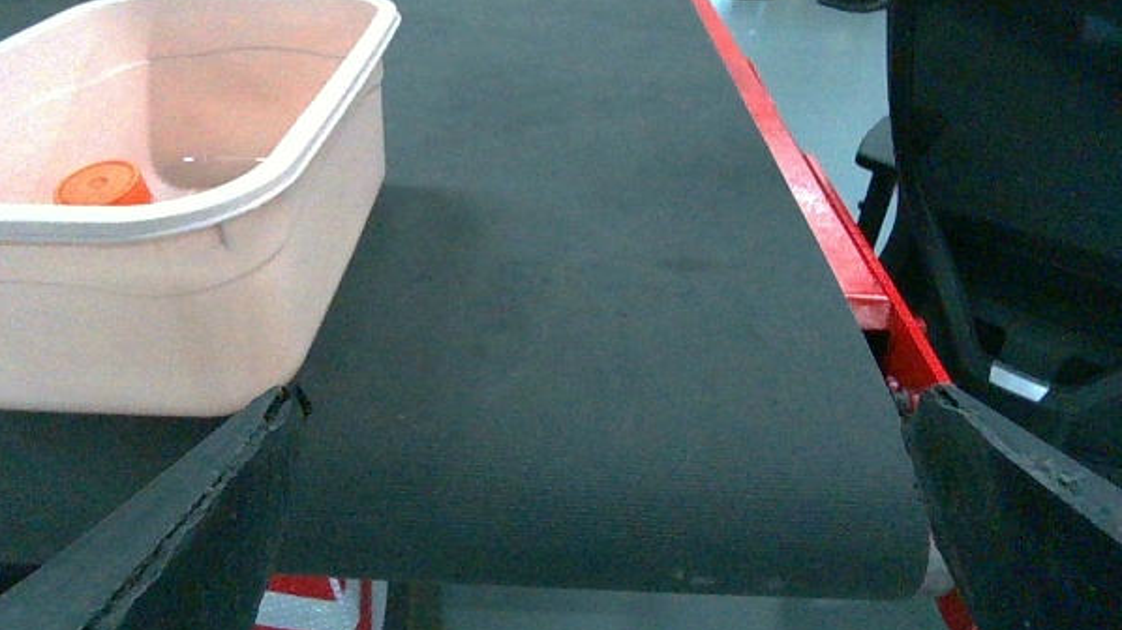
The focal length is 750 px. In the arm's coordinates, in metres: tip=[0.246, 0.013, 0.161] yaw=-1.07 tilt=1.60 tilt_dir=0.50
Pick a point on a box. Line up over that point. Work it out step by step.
Box: pixel (147, 315)
Spot straight below the gripper: below the image
Gap right in the image ≈ -0.181 m
Gap up in the image ≈ 0.192 m
Image right, in the arm's axes = (cos(yaw), sin(yaw)) = (cos(-1.07), sin(-1.07)) = (0.480, -0.877)
Image up, in the arm's axes = (-sin(yaw), cos(yaw)) = (0.877, 0.480)
Move = gap right * image right + gap up * image up = -0.181 * (0.480, -0.877) + 0.192 * (0.877, 0.480) = (0.082, 0.251) m
Target = tip + move = (0.246, 0.013) + (0.082, 0.251) = (0.328, 0.264) m
Length of the move = sqrt(0.082^2 + 0.251^2) = 0.264 m
Lined up already (within 0.02 m)? 0.264 >= 0.02, so no
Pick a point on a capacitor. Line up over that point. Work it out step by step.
Capacitor: pixel (104, 184)
Spot straight below the gripper: below the image
Gap right in the image ≈ -0.259 m
Gap up in the image ≈ 0.309 m
Image right, in the arm's axes = (cos(yaw), sin(yaw)) = (cos(-1.07), sin(-1.07)) = (0.480, -0.877)
Image up, in the arm's axes = (-sin(yaw), cos(yaw)) = (0.877, 0.480)
Move = gap right * image right + gap up * image up = -0.259 * (0.480, -0.877) + 0.309 * (0.877, 0.480) = (0.147, 0.375) m
Target = tip + move = (0.246, 0.013) + (0.147, 0.375) = (0.393, 0.388) m
Length of the move = sqrt(0.147^2 + 0.375^2) = 0.403 m
Lined up already (within 0.02 m)? 0.403 >= 0.02, so no
